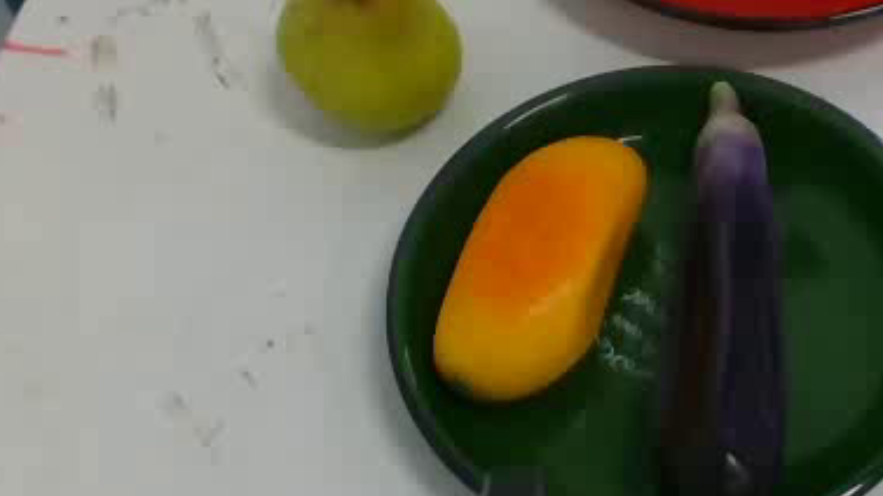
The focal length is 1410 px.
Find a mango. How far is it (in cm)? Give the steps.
Position in the image: (546, 263)
Endpoints: (467, 241), (611, 291)
Apparent span = √((611 - 467)² + (291 - 241)²) = 152 px
True span ≈ 5.9 cm
Depth = focal length × true span / apparent span = 1410 × 5.9 / 152 = 54.7 cm
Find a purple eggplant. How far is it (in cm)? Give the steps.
Position in the image: (729, 312)
Endpoints: (675, 312), (781, 312)
Apparent span = 781 - 675 = 106 px
True span ≈ 4.0 cm
Depth = focal length × true span / apparent span = 1410 × 4.0 / 106 = 53.2 cm
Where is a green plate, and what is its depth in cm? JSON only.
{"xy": [872, 277], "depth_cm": 57.5}
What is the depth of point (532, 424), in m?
0.550
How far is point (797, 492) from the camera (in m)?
0.519
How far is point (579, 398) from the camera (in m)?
0.558
